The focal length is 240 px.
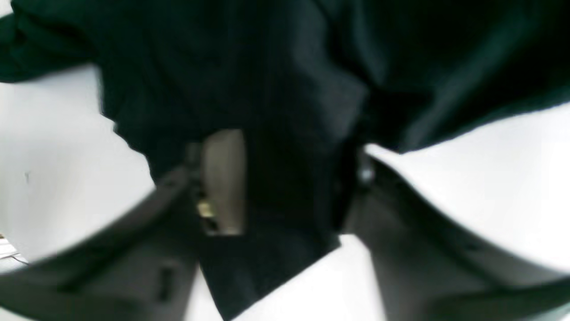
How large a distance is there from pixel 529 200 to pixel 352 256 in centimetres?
8.2

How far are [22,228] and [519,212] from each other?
0.429 m

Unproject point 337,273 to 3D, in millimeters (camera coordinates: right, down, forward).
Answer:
(29, 62, 135)

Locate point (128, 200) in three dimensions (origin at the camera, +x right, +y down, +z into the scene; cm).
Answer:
(-13.1, 3.3, 20.3)

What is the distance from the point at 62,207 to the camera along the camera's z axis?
23.9 centimetres

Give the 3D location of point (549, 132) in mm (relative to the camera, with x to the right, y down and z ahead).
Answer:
(111, -12, 101)

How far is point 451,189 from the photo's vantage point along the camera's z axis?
115 mm

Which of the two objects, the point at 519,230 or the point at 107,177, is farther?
the point at 107,177

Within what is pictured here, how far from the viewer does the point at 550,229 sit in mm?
100

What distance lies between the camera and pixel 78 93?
0.237 metres

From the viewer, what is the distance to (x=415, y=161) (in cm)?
10.7

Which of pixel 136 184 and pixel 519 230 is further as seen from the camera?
pixel 136 184

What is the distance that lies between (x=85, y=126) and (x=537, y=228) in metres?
0.327

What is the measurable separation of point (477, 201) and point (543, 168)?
0.093ft

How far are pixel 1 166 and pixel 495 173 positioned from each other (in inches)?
18.77

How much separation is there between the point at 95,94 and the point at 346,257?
25.9cm

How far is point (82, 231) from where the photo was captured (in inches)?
8.88

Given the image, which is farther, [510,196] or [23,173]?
[23,173]

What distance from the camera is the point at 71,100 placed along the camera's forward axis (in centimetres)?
24.0

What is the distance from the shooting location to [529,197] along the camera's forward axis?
103mm

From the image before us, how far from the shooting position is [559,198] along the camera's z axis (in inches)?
3.90
